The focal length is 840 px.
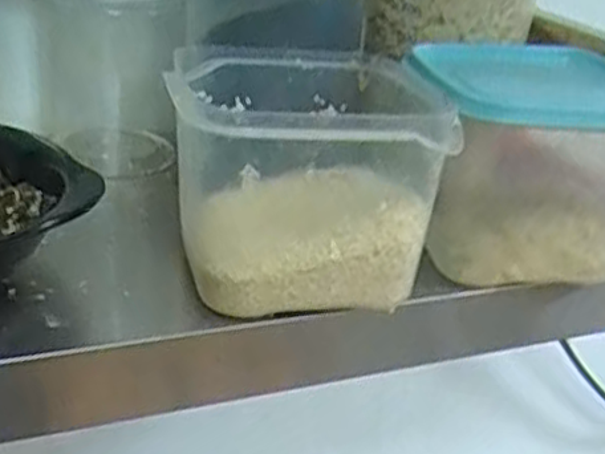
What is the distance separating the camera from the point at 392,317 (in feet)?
1.196

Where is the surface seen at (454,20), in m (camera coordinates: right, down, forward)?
(0.081, -0.109, 0.444)

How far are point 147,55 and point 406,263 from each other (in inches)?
8.24

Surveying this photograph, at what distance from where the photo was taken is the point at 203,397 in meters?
0.346

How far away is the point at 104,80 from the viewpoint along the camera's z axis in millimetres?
485

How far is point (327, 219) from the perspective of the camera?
1.118ft

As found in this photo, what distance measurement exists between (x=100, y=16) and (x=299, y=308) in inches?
8.26

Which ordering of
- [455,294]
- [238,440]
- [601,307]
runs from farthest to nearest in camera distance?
[238,440] → [601,307] → [455,294]

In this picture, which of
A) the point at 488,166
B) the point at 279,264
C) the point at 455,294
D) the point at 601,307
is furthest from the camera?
the point at 488,166

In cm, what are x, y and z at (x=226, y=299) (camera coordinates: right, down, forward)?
(-3.0, 2.9, 33.6)

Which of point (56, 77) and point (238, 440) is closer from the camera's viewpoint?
point (56, 77)

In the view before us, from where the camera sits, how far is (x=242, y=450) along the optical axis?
680 millimetres

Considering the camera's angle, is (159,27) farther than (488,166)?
No

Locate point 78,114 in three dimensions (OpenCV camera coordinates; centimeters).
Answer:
(-13.0, -6.5, 49.6)

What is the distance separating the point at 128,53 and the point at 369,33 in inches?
5.34

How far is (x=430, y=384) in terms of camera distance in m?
0.759

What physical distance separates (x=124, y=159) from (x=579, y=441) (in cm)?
61.1

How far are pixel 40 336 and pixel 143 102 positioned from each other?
21.6cm

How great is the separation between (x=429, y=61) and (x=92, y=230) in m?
0.184

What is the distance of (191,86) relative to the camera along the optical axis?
1.279 feet

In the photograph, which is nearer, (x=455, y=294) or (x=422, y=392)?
(x=455, y=294)

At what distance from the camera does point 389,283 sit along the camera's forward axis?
0.350 meters

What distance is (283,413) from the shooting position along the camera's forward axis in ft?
2.234
